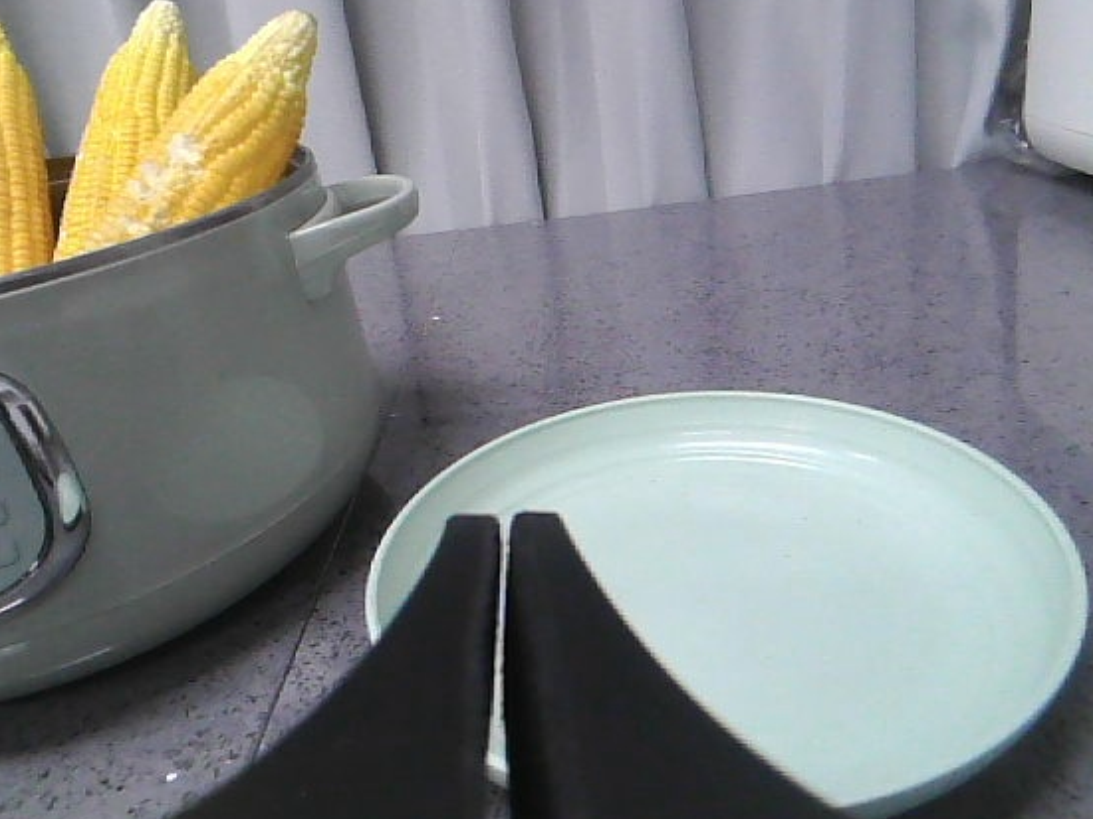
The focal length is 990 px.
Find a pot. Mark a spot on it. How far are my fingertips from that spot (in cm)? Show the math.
Where the fingertips would meet: at (506, 587), depth ≈ 12.0 cm
Pot: at (116, 431), depth ≈ 27.6 cm
Forward = object depth − fingertip depth = 27.6 − 12.0 = 15.6 cm
Right of the fingertips ≈ -10.8 cm
Down from the fingertips ≈ -0.5 cm
Total distance = √(forward² + right² + down²) = √(15.6² + (-10.8)² + (-0.5)²) = 19.0 cm
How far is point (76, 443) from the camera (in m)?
0.270
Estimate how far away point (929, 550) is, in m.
0.299
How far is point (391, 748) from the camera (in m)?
0.070
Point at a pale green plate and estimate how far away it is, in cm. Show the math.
Pixel: (865, 597)
Edges: (461, 462), (1060, 684)
Size in the image = √((1060 − 461)² + (684 − 462)²) = 639 px
Physical size ≈ 19.8 cm
Distance from the camera = focal length × physical size / size in the image = 990 × 19.8 / 639 = 30.7 cm
